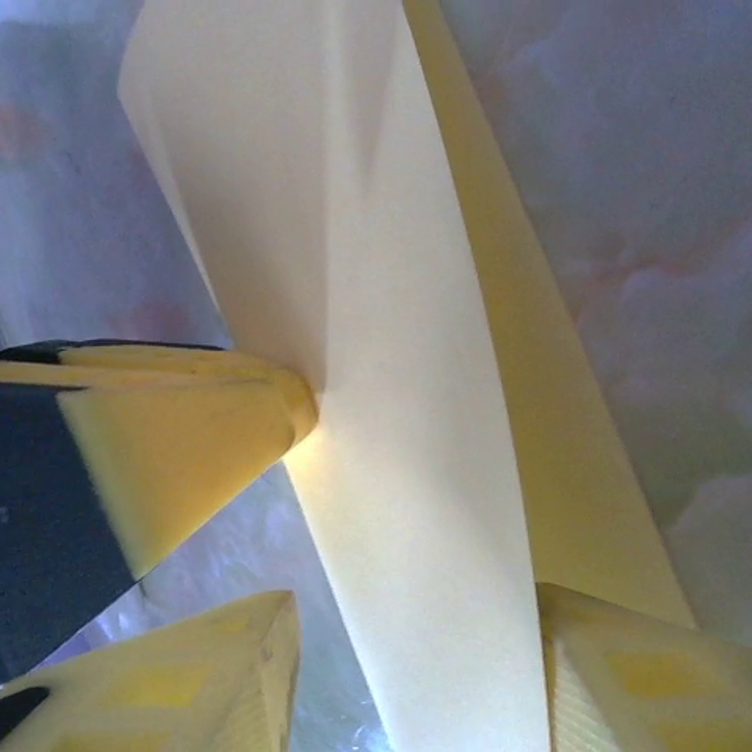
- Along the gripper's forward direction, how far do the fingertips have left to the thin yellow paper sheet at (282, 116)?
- 57 mm.
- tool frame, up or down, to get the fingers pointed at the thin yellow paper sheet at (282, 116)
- Up.
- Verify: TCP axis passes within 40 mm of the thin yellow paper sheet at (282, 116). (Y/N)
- N.
